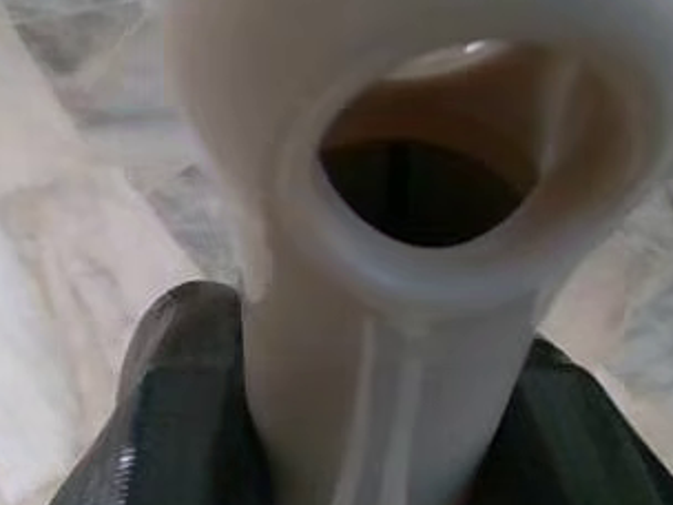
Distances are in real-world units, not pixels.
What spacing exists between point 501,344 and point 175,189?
106.9cm

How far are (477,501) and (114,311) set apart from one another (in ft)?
3.041

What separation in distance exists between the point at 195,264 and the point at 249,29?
3.236ft

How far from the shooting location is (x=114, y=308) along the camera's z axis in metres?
0.972

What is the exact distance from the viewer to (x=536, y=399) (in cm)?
7.6

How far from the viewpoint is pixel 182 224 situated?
107.3 centimetres

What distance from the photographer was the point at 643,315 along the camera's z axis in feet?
3.849

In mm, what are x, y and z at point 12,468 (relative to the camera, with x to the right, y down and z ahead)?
(-307, 204, 830)

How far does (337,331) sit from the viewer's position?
6.1 cm

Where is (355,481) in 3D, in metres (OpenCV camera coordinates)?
(0.001, 0.018, 0.071)

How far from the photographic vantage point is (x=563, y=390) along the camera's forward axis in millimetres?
77

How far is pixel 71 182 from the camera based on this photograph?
3.522ft

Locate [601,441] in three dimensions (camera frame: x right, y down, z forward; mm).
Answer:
(21, 15, 71)

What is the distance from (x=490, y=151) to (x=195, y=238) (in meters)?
1.014

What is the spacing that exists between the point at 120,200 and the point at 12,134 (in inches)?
6.60

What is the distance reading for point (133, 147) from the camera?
3.736ft

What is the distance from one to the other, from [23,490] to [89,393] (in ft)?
0.394

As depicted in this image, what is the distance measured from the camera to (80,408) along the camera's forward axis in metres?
0.887
